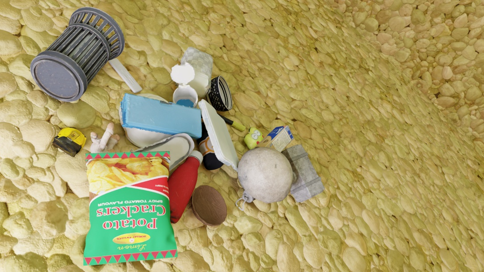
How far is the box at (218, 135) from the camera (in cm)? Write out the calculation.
Edges: (203, 99), (222, 163)
Real size parallel to the image plane ≈ 20.3 cm
Size in pixels = √((222 - 203)² + (163 - 99)²) = 67 px
Focal length ≈ 400 px
Depth = focal length × real size / size in pixels = 400 × 20.3 / 67 = 121.2 cm
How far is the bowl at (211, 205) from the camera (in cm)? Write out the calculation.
Edges: (209, 185), (209, 225)
Real size parallel to the image plane ≈ 10.8 cm
Size in pixels = 225 - 185 = 40 px
Depth = focal length × real size / size in pixels = 400 × 10.8 / 40 = 108.0 cm
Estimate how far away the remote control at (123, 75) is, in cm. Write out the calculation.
Edges: (112, 59), (139, 92)
Real size parallel to the image plane ≈ 13.0 cm
Size in pixels = √((139 - 112)² + (92 - 59)²) = 43 px
Depth = focal length × real size / size in pixels = 400 × 13.0 / 43 = 120.9 cm
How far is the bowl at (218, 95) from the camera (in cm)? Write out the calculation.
Edges: (219, 75), (219, 111)
Real size parallel to the image plane ≈ 12.0 cm
Size in pixels = 111 - 75 = 36 px
Depth = focal length × real size / size in pixels = 400 × 12.0 / 36 = 133.3 cm
